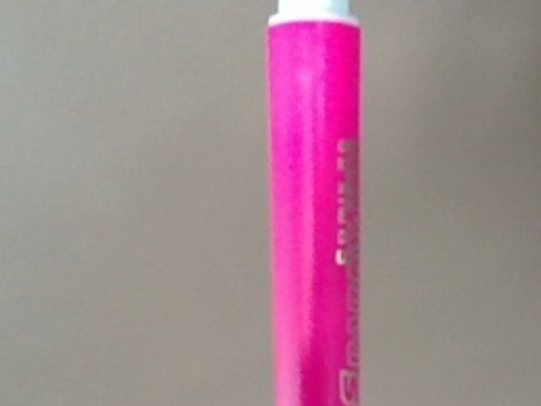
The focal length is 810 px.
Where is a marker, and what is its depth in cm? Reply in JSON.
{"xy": [313, 42], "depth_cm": 11.9}
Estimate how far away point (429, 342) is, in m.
0.319
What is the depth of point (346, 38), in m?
0.121
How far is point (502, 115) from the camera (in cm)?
25.7
